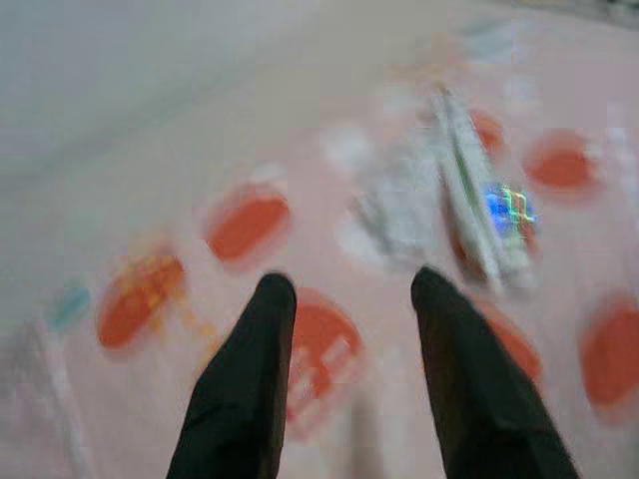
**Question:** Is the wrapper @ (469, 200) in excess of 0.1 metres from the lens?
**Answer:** yes

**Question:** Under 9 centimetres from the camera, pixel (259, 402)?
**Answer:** yes

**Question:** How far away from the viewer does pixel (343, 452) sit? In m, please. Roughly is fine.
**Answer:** about 0.20 metres

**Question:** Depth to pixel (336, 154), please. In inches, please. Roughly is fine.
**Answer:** about 13 inches

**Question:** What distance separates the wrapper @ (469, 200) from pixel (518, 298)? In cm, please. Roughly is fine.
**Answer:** about 7 centimetres

